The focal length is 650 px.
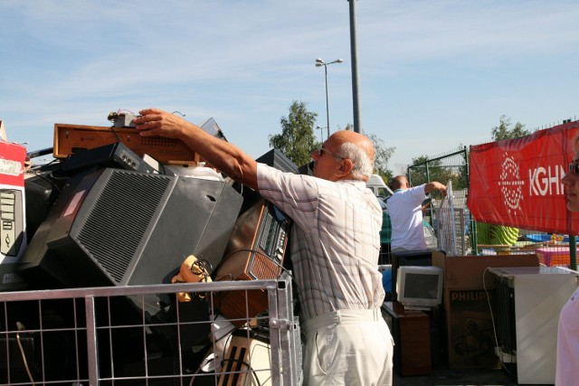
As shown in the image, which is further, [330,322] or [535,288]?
[535,288]

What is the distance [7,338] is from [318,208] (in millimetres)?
1407

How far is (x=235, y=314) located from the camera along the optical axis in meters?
2.78

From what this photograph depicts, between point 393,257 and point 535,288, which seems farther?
point 393,257

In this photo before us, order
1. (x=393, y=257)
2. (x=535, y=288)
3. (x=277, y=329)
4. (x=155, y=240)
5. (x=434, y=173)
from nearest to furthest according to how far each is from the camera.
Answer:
(x=277, y=329)
(x=155, y=240)
(x=535, y=288)
(x=393, y=257)
(x=434, y=173)

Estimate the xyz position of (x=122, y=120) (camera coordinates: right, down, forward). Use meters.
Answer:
(-0.83, -0.36, 3.23)

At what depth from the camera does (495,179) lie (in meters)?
8.10

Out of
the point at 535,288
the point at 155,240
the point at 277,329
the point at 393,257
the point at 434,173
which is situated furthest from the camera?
the point at 434,173

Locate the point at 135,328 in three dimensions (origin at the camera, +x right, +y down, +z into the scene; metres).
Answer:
(-0.65, 0.58, 2.74)

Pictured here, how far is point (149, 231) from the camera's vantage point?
275 centimetres

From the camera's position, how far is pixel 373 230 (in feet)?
10.2

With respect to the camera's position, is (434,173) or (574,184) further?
(434,173)

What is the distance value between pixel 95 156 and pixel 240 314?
3.20 feet

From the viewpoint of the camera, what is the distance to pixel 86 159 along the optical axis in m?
3.00

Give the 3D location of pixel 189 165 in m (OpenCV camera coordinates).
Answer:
(-0.52, -0.14, 3.35)

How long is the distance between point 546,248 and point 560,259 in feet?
1.88

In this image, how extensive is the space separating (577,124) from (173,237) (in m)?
3.98

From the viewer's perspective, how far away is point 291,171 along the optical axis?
3754 millimetres

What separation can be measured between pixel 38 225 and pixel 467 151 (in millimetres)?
7816

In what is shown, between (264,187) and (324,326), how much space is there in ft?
2.26

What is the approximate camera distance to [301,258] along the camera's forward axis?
121 inches

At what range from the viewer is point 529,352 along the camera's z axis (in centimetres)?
572

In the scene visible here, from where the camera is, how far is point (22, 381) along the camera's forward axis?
2.75m
